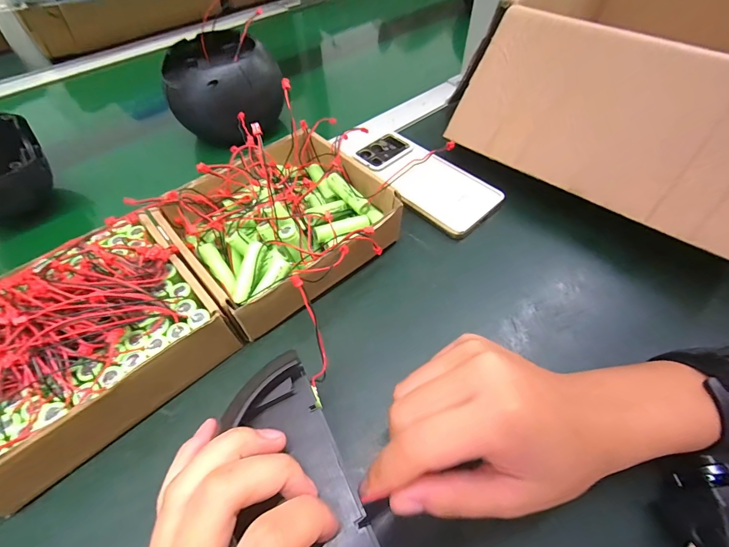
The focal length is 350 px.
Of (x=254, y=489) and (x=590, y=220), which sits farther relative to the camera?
(x=590, y=220)

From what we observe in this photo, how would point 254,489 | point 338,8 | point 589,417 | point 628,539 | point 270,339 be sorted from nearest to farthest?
point 254,489 < point 589,417 < point 628,539 < point 270,339 < point 338,8

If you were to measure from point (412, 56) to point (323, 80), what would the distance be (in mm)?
240

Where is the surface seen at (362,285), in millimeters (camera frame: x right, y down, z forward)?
(-2, 11, 313)

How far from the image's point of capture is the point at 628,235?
0.995 ft

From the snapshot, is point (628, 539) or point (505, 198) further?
point (505, 198)

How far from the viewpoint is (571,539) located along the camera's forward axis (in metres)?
0.205

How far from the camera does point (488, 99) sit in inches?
13.82

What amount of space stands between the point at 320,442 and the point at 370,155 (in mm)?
308

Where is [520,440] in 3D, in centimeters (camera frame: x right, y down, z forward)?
(6.0, 6.4, 13.5)

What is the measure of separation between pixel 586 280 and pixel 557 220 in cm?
6.2

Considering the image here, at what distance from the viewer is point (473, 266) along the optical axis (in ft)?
1.033

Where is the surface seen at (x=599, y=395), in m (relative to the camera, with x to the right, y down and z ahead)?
(0.123, 0.064, 0.184)

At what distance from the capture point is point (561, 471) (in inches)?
5.88

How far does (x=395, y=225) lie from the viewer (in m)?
0.311

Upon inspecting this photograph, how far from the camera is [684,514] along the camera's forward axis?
0.615ft

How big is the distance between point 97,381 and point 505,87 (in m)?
0.406

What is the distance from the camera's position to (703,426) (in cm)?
17.8

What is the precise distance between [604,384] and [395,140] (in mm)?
317

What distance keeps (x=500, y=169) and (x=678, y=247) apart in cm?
16.0

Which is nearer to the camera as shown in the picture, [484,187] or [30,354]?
[30,354]

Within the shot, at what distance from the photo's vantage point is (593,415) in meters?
0.174

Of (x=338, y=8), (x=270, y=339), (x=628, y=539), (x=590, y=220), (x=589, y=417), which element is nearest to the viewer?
(x=589, y=417)
